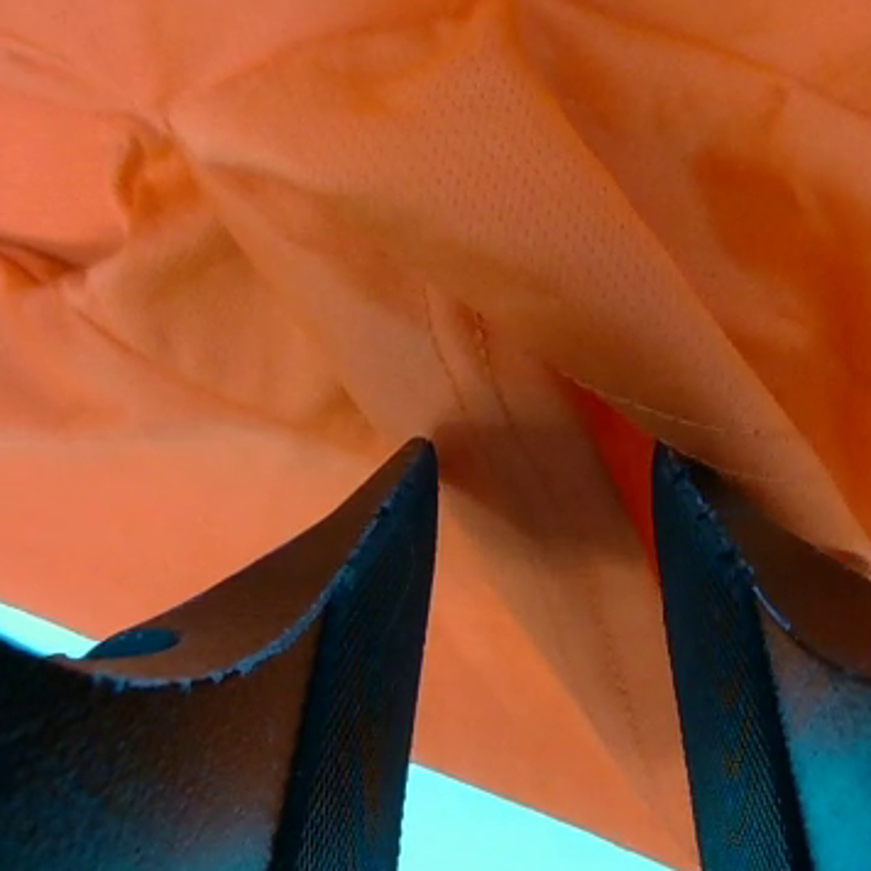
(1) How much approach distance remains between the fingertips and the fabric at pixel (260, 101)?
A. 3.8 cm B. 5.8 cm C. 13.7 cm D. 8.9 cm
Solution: A
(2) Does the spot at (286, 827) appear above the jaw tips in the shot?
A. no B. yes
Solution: A
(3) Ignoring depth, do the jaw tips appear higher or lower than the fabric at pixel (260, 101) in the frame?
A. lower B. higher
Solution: A
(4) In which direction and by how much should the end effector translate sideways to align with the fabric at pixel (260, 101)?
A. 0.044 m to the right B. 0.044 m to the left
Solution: B
